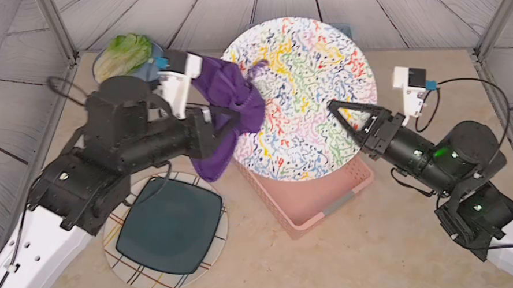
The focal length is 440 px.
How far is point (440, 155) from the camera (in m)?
0.551
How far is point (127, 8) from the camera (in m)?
1.165
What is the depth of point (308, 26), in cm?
68.6
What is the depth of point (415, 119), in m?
0.636
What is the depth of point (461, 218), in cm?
55.9
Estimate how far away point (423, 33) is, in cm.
123.4
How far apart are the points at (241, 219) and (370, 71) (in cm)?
44.7
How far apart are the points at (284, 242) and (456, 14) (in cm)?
76.6
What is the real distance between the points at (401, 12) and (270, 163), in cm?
71.7
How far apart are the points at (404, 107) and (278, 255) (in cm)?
43.2
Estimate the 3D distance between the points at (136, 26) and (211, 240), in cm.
61.9
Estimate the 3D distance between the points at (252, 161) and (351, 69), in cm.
20.6
